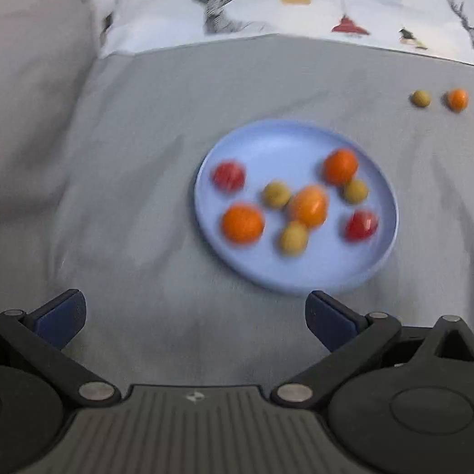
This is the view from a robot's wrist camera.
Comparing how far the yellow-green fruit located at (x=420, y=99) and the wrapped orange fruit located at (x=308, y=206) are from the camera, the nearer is the wrapped orange fruit.
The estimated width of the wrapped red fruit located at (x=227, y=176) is 3 centimetres.
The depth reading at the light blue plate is 28 centimetres.
